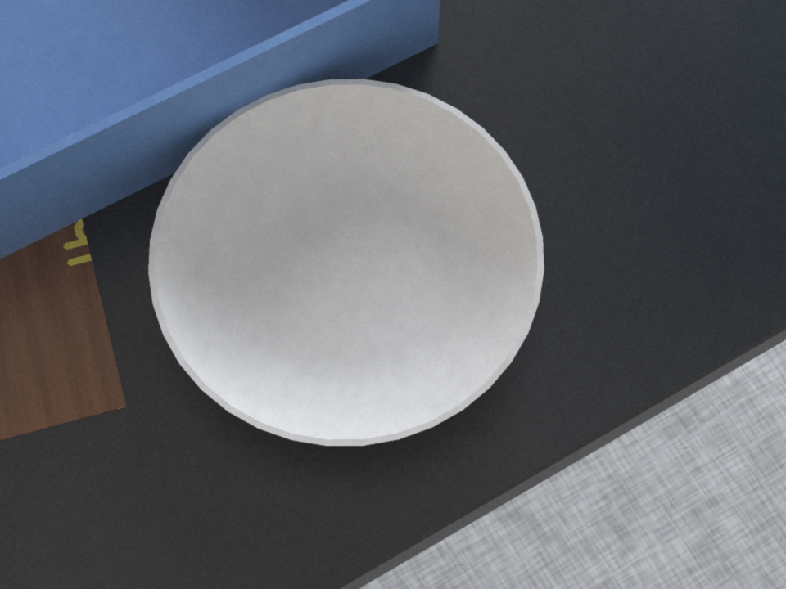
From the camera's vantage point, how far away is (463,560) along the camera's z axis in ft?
5.55

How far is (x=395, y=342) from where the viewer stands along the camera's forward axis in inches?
32.12

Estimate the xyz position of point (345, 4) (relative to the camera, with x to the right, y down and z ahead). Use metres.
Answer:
(-0.023, -0.137, 0.799)

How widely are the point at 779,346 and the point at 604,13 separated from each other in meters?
0.95

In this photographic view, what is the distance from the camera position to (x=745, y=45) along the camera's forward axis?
0.88 metres

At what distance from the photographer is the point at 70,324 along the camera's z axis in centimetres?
82.4

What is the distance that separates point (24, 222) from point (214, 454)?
14.5 cm

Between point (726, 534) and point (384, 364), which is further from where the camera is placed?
point (726, 534)

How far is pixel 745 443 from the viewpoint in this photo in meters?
1.73

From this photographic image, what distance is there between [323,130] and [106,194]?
111mm

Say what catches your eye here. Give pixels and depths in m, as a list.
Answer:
- bowl (345,262): 0.830 m

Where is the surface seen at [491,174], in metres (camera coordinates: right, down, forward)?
(0.048, -0.058, 0.822)

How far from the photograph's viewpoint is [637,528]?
66.95 inches

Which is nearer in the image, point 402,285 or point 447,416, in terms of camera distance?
point 447,416

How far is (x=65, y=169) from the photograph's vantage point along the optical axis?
79.1 cm

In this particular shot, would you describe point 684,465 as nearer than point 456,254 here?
No

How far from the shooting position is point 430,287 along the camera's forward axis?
2.708ft

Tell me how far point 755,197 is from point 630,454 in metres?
0.91
